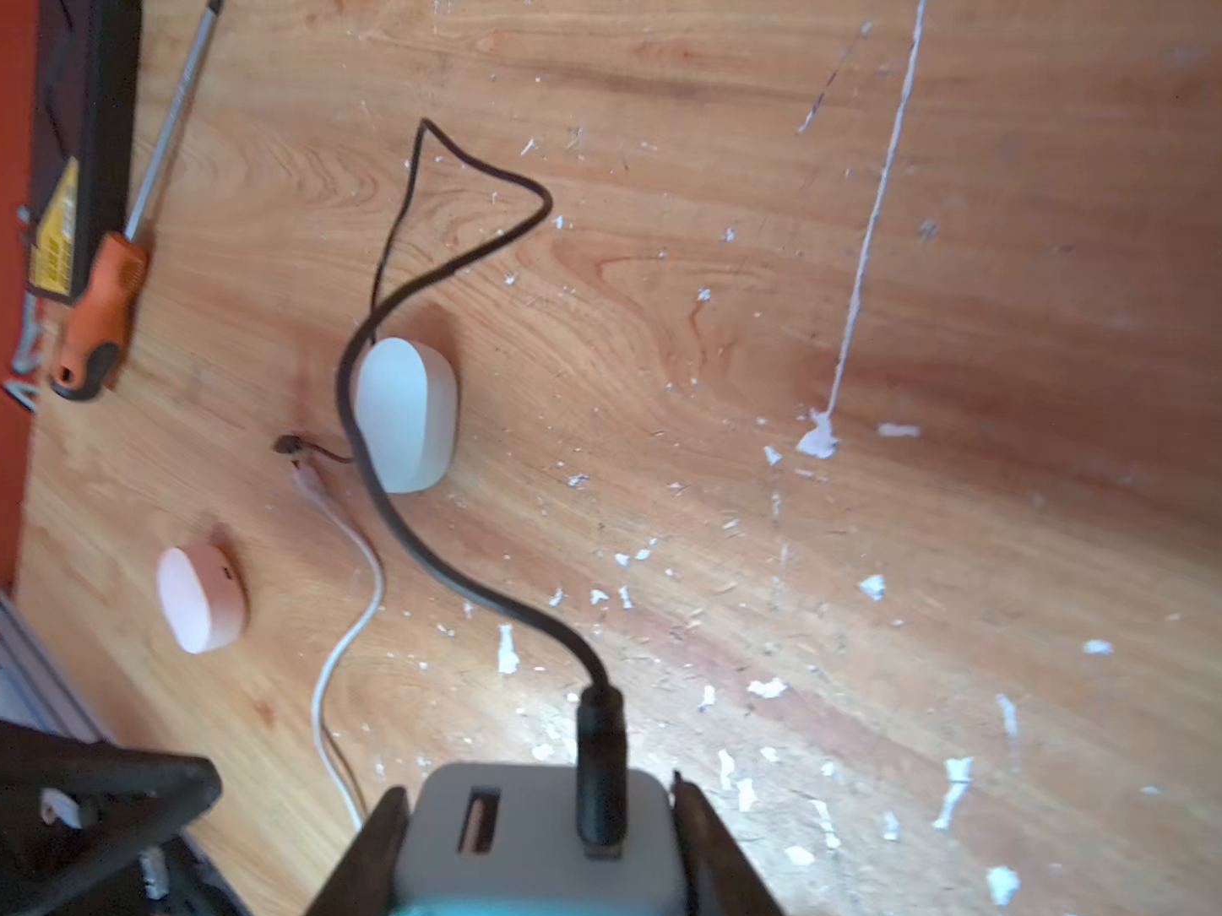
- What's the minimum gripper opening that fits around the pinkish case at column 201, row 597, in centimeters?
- 5 cm, roughly.
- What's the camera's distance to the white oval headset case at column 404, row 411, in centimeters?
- Its depth is about 23 cm.
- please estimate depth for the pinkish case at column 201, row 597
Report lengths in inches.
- Estimated at 12 in.
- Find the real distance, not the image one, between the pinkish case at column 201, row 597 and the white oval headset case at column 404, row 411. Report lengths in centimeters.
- That's roughly 17 cm.
